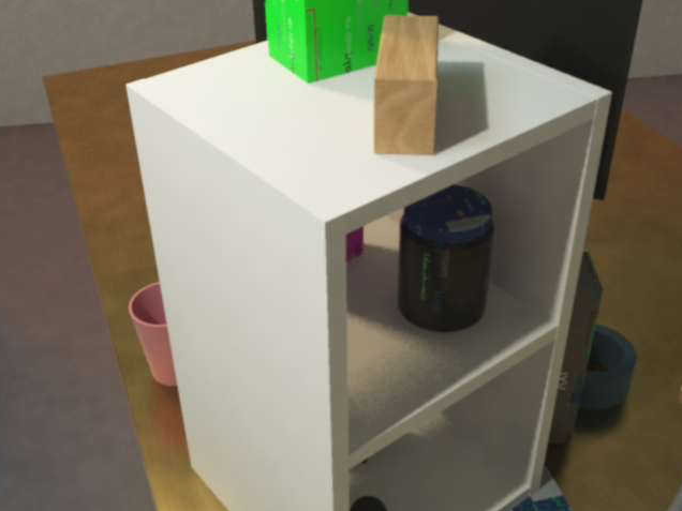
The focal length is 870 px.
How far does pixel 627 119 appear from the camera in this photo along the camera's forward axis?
1.67 meters

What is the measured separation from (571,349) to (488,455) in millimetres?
156

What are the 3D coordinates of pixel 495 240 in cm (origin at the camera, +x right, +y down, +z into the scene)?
(14.8, -1.4, 83.7)

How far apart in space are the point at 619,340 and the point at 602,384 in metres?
0.08

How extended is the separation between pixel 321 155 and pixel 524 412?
0.42 metres

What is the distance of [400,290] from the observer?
2.652 feet

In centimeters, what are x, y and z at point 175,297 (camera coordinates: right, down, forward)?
(-15.7, 4.0, 81.9)

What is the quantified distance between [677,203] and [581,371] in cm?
59.8

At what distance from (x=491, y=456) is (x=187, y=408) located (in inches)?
13.52

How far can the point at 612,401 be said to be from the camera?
41.75 inches

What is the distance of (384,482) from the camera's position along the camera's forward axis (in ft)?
3.13

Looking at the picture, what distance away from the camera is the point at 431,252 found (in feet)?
2.46

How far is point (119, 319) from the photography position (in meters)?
1.21

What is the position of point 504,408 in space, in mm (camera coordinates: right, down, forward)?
(173, 163, 930)

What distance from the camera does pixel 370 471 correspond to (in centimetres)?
96.6

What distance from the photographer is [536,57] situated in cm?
114.3

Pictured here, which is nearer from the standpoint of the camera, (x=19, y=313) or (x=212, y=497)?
(x=212, y=497)

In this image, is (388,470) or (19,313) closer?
(388,470)

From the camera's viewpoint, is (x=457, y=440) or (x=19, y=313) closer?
(x=457, y=440)

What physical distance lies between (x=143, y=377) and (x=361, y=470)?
0.33 metres

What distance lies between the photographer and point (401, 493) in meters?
0.94
